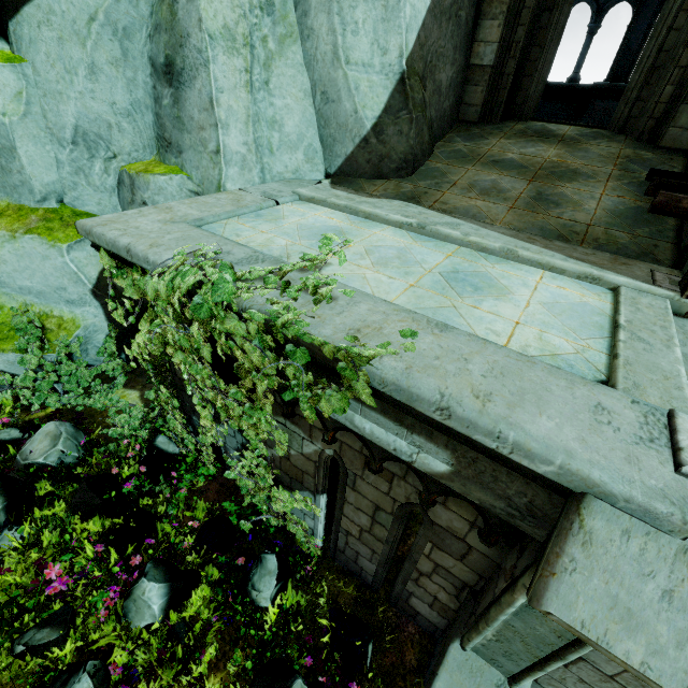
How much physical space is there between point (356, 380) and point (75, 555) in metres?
4.83

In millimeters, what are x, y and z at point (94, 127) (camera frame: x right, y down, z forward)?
(-3971, -3441, 5465)

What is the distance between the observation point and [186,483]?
5.04 m

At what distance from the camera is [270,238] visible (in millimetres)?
3902

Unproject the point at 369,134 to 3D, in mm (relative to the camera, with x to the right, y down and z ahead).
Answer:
(398, -3293, 5418)

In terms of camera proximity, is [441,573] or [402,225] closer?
[441,573]

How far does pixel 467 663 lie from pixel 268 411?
289 centimetres

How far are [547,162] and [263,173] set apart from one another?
189 inches

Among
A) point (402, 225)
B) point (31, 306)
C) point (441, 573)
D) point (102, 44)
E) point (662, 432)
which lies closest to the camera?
point (662, 432)

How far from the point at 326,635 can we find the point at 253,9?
8.17m

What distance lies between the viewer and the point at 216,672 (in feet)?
12.1

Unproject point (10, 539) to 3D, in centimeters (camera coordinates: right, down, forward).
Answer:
(-414, 242, 426)

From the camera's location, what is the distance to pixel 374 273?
3.38m

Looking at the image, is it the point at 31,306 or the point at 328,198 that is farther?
the point at 31,306

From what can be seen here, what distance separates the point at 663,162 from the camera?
18.5ft

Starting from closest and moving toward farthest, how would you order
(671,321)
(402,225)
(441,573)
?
(671,321), (441,573), (402,225)

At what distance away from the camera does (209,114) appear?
4902 millimetres

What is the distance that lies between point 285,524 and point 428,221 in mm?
4767

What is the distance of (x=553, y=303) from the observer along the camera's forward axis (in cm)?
317

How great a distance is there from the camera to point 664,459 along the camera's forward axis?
5.74 ft

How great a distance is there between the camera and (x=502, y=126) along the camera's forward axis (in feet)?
23.5

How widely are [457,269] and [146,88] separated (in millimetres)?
5595

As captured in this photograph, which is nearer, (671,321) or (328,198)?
(671,321)
